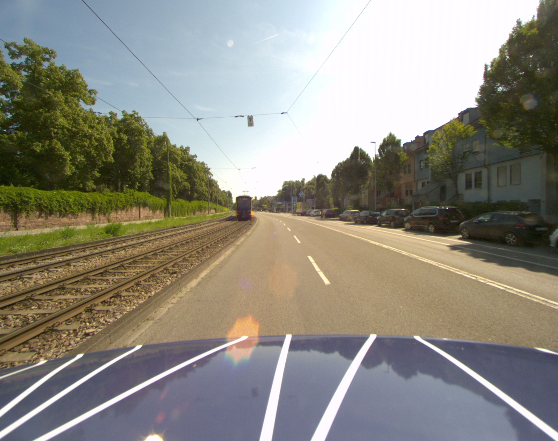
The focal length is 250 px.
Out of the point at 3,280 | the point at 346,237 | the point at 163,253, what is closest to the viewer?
the point at 3,280

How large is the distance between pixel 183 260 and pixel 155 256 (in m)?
2.11

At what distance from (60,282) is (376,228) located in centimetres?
1957

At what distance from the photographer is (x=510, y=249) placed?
1024cm

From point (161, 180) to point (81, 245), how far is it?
38831 millimetres

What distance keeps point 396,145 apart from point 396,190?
753 cm

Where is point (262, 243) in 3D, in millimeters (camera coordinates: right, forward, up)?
(-748, 12316, -1086)

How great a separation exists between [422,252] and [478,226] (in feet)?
19.2

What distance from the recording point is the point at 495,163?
62.2 ft

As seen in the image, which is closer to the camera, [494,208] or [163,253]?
[163,253]

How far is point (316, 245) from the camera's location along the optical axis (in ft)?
36.2

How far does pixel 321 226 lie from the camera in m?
22.7

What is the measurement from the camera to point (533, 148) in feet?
43.8

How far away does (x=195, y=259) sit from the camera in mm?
8600

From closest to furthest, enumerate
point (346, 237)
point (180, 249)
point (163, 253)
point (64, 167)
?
point (163, 253)
point (180, 249)
point (346, 237)
point (64, 167)

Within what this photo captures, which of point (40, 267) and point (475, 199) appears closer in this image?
point (40, 267)

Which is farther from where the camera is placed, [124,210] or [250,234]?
[124,210]

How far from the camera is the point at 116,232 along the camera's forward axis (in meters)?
14.3

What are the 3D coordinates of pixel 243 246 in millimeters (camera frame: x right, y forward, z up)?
(-1547, 11327, -1160)

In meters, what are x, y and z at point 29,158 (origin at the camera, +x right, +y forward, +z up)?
(-21.03, 21.85, 5.26)

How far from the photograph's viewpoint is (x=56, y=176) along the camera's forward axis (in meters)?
21.8

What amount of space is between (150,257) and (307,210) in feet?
179

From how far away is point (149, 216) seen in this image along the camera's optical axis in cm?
3340
